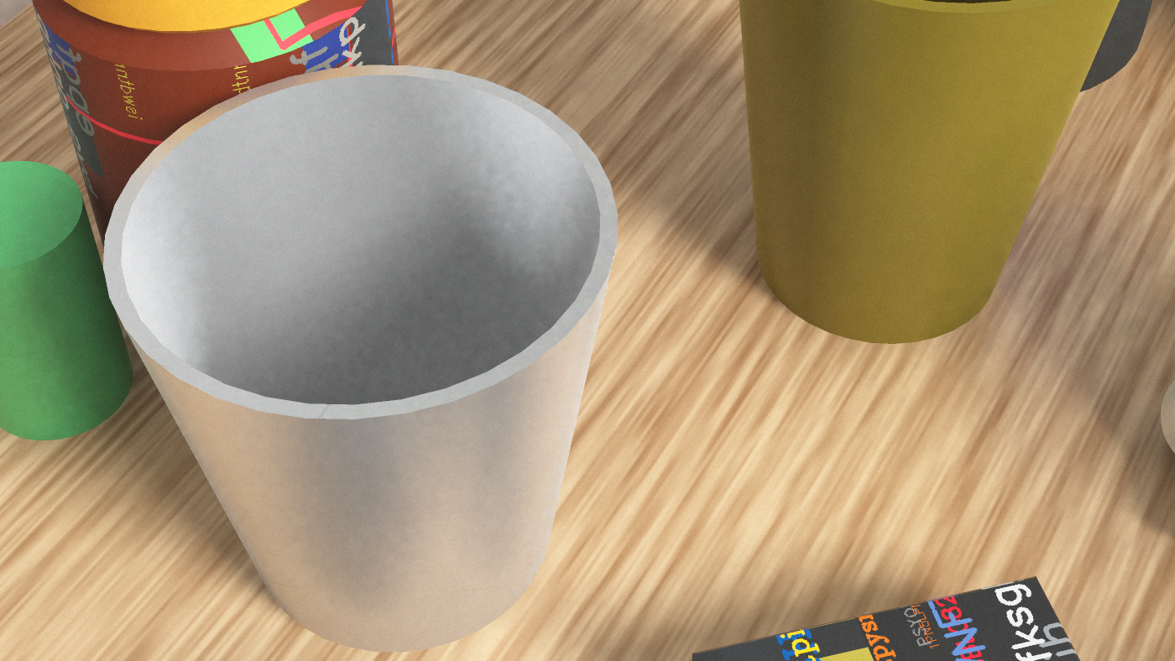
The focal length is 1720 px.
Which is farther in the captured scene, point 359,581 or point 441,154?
point 441,154

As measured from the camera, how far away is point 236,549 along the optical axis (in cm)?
35.6

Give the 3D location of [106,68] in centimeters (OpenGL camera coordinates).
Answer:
(-9.1, 4.9, -32.3)

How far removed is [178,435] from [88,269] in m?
0.044

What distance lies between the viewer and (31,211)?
349 millimetres

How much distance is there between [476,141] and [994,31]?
0.324 feet

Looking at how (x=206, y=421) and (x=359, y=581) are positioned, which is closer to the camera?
(x=206, y=421)

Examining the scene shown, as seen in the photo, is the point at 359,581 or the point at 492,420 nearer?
the point at 492,420

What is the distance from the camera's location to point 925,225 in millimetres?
360

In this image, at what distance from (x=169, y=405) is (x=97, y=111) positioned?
7.3 cm

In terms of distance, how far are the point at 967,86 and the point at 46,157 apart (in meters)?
0.239

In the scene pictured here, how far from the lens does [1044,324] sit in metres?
0.399

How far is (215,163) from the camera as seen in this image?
1.048 feet

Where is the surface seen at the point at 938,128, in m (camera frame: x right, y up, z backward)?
(0.069, 0.040, -0.337)

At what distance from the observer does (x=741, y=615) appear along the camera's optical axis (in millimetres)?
344

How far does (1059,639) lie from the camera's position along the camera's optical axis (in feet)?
1.010

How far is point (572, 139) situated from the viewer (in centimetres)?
31.1

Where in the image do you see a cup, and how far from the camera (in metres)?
(367, 301), 0.356 metres
